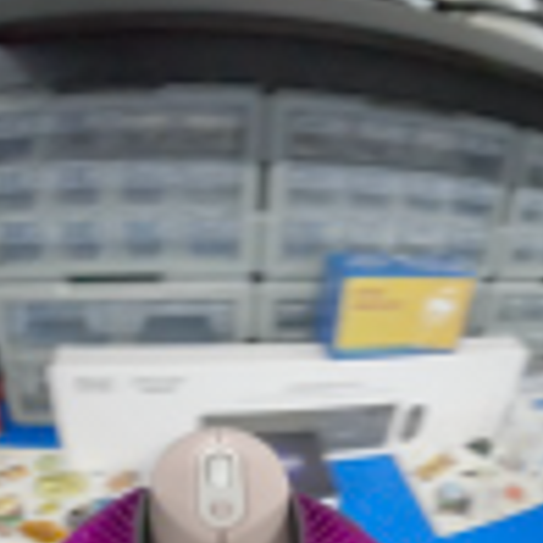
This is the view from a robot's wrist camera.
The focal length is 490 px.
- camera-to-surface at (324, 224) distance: 493 mm
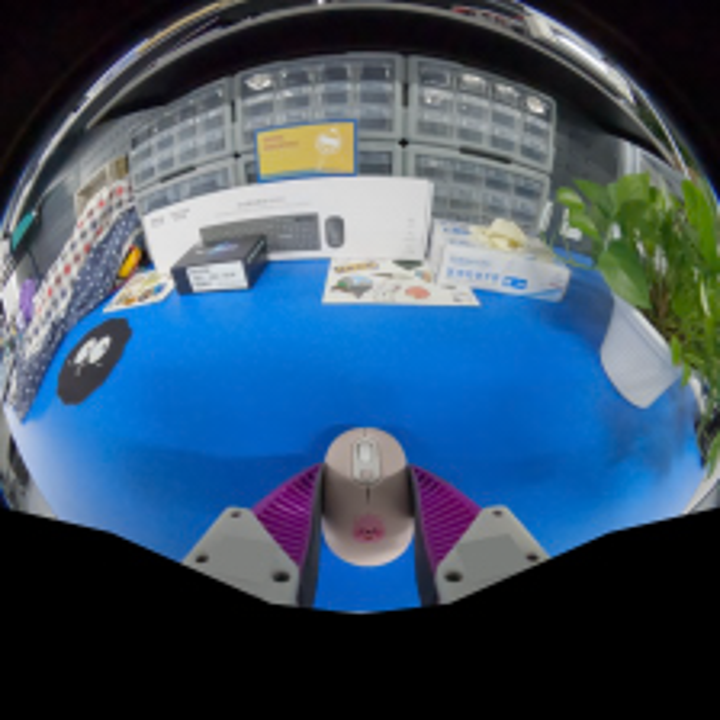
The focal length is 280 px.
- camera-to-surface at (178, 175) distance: 373 mm
